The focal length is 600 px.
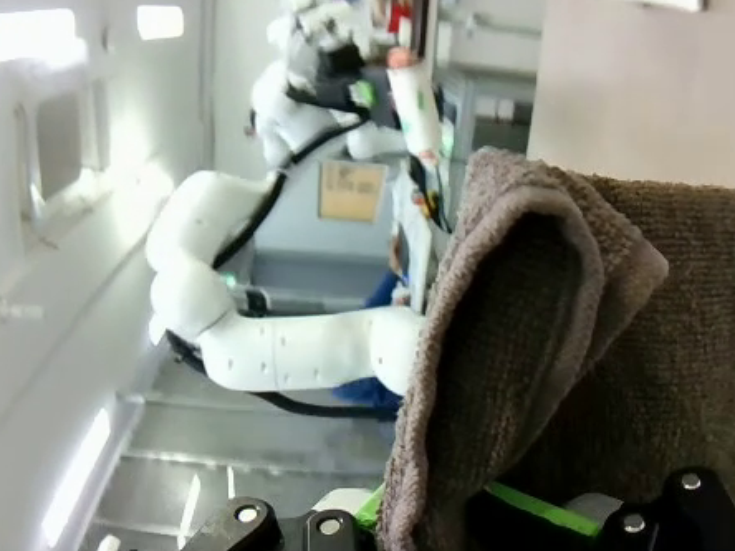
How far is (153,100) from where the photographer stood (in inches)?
163.70

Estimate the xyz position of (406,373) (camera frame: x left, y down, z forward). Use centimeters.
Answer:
(-5.3, 13.0, 79.9)

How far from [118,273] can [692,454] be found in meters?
3.996

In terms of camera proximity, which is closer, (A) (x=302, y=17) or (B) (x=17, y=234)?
(A) (x=302, y=17)

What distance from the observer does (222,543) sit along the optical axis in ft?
0.326

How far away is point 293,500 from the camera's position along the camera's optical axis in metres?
3.912

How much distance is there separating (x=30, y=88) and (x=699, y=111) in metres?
2.794

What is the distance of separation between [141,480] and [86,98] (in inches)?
96.41

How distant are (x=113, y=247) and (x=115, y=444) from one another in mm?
1309

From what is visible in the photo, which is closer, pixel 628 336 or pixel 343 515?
pixel 343 515

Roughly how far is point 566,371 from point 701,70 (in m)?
0.487

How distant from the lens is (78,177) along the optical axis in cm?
304.9

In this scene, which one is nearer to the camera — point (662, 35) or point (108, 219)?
point (662, 35)

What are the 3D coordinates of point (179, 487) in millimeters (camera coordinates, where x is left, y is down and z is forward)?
(1232, 1413, 3710)

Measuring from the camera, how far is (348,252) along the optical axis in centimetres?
607.3

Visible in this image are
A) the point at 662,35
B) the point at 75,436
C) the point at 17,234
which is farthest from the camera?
the point at 75,436

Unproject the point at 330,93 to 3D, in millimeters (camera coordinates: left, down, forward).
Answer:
(52, -264, 849)

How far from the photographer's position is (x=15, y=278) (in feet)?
8.038

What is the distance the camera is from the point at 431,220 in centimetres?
240.5

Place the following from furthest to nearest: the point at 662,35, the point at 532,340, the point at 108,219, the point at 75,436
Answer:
the point at 108,219
the point at 75,436
the point at 662,35
the point at 532,340

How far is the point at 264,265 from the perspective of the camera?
19.771 ft

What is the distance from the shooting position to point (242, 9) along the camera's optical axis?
520.4 centimetres

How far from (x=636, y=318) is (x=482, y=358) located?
0.048 m
